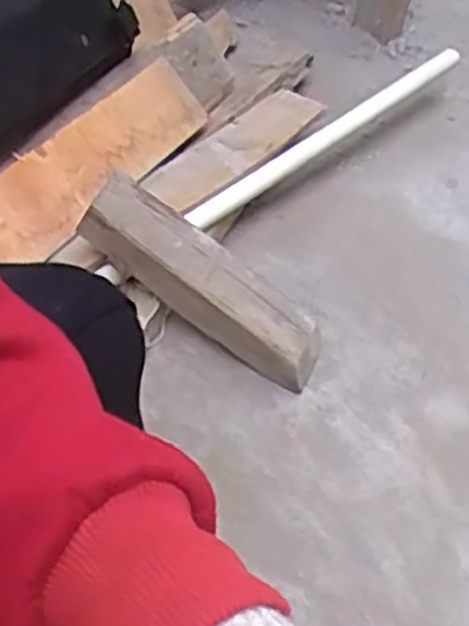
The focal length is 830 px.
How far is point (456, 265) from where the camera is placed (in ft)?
2.765

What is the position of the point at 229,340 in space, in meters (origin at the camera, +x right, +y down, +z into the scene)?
(-0.005, 0.025, 0.751)

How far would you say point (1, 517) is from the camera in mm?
269

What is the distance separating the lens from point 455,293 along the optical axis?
82.5 centimetres

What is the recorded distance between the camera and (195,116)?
0.874 metres

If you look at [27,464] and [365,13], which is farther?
[365,13]

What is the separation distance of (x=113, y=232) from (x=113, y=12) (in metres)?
0.274

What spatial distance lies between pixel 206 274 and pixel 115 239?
0.084 metres

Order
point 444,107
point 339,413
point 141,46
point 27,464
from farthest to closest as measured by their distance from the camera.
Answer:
1. point 444,107
2. point 141,46
3. point 339,413
4. point 27,464

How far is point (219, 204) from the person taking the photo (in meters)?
0.821

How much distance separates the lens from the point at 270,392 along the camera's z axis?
2.535 ft

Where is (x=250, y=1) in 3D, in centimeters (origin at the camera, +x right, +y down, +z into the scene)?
(2.3, -42.3, 110.0)

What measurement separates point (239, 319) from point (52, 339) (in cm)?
35.9

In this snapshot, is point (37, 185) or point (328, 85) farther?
point (328, 85)

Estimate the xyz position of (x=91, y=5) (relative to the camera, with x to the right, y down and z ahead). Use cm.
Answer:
(-14.3, -30.8, 80.1)

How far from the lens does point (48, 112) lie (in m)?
0.767

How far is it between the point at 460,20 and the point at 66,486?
1043 millimetres

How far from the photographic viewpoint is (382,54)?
3.414 feet

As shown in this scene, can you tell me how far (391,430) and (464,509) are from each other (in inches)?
3.40

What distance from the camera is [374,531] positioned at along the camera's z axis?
69.1cm

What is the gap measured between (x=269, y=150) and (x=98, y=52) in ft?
0.660

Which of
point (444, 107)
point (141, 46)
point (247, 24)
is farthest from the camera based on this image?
point (247, 24)

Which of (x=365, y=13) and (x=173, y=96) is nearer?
(x=173, y=96)
